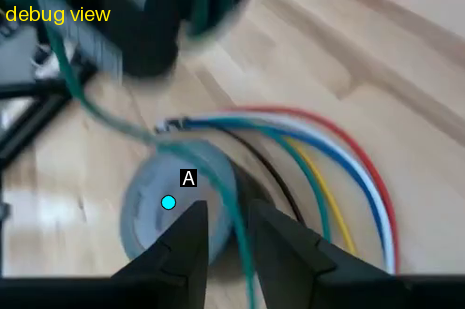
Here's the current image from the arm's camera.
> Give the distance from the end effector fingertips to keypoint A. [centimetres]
The gap is 16.7 cm.
